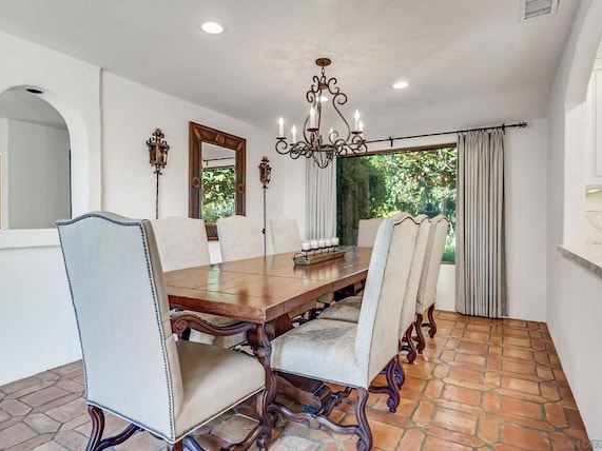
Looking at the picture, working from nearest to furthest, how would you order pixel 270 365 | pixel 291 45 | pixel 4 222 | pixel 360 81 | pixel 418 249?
pixel 270 365 → pixel 418 249 → pixel 291 45 → pixel 360 81 → pixel 4 222

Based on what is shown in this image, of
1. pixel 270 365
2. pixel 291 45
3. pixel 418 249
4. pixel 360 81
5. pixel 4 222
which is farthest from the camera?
pixel 4 222

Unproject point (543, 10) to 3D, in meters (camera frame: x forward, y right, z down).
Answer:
(2.01, 1.37, -1.22)

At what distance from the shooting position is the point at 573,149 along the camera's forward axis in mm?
2484

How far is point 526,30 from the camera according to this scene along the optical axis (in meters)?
2.23

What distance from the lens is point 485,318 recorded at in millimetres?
4087

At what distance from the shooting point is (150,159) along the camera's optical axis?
3.32m

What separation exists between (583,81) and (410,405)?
231 centimetres

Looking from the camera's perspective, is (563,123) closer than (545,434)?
No

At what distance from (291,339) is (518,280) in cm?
345

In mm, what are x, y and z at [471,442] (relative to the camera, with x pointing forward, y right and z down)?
(1751, 836, 1061)

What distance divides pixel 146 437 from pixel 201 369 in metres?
0.73

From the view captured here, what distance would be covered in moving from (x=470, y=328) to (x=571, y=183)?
1824mm

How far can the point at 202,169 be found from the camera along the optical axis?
3.93 metres

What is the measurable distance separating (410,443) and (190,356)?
3.77 feet

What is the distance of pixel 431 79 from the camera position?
3000 millimetres

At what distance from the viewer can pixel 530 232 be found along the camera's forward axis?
4.04 m

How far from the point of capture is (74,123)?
2.83m

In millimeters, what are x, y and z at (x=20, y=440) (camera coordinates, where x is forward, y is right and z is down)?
(1800, -1410, 1084)

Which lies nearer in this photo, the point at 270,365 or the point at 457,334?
the point at 270,365

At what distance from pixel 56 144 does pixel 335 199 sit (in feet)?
11.7

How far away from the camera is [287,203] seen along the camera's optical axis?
5426 millimetres

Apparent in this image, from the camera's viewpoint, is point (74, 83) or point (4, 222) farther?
point (4, 222)
